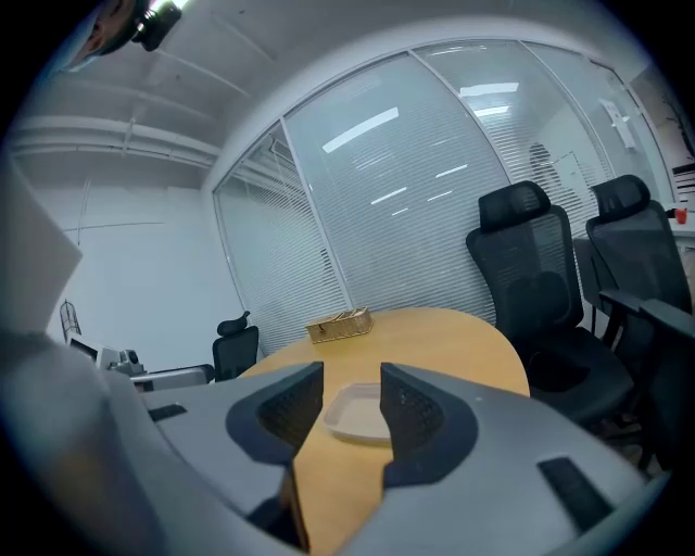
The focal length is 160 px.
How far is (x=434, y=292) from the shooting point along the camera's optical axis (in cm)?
82.7

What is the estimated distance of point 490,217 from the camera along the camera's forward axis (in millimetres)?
588

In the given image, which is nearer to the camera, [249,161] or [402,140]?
[402,140]

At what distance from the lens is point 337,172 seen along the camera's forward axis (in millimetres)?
897

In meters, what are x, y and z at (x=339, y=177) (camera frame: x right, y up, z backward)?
(-0.061, 0.618, -0.899)

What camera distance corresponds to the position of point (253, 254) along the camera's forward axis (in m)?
1.270

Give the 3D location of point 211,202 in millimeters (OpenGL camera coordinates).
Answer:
(-1486, 831, -1361)

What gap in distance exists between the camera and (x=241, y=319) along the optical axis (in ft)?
3.728

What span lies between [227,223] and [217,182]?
1.598 ft

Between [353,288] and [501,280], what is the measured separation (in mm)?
781

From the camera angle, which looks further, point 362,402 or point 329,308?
point 329,308

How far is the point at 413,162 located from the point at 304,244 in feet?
2.711

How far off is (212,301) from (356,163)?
1660 mm

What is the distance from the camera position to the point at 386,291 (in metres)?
0.926

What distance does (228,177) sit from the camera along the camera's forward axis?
4.152 ft

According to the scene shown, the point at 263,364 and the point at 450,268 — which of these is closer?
the point at 263,364

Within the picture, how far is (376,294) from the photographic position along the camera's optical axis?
951 mm

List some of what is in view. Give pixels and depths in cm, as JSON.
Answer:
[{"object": "tray", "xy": [356, 413], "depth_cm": 27.4}]
